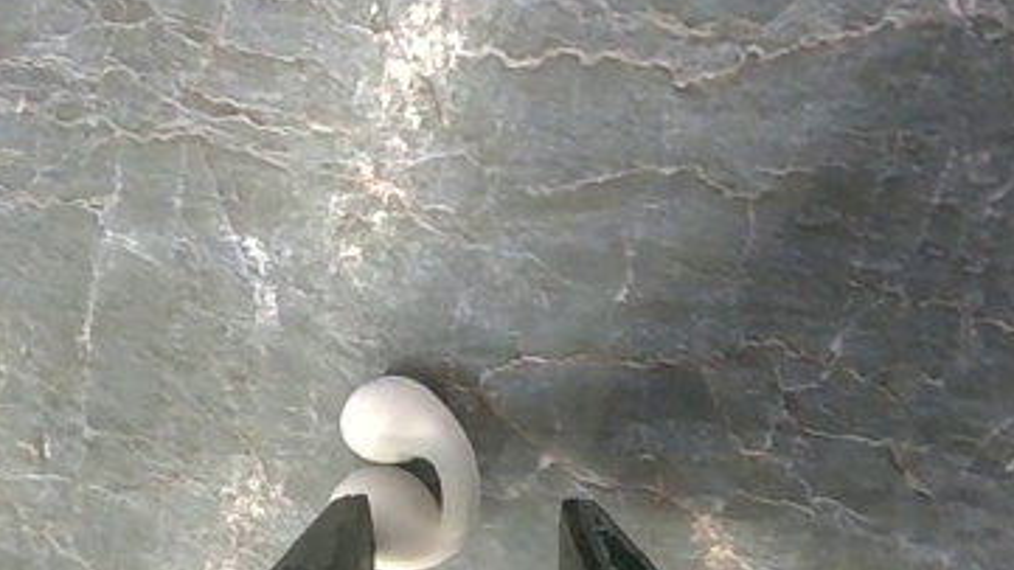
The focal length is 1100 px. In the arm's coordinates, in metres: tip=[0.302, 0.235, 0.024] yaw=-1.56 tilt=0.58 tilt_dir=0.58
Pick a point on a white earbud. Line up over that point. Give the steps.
White earbud: at (394, 425)
Spot straight below the gripper: (498, 481)
Offset right in the image: about -0.015 m
Offset up in the image: about 0.009 m
Image right, in the arm's axes = (cos(yaw), sin(yaw)) = (cos(-1.56), sin(-1.56)) = (0.011, -1.000)
Image up, in the arm's axes = (-sin(yaw), cos(yaw)) = (1.000, 0.011)
Move = offset right * image right + offset up * image up = -0.015 * (0.011, -1.000) + 0.009 * (1.000, 0.011) = (0.009, 0.015) m
Target = tip + move = (0.302, 0.235) + (0.009, 0.015) = (0.311, 0.250) m
Distance to move = sqrt(0.009^2 + 0.015^2) = 0.017 m
Lined up before the move (within 0.02 m)? 0.017 < 0.02, so yes
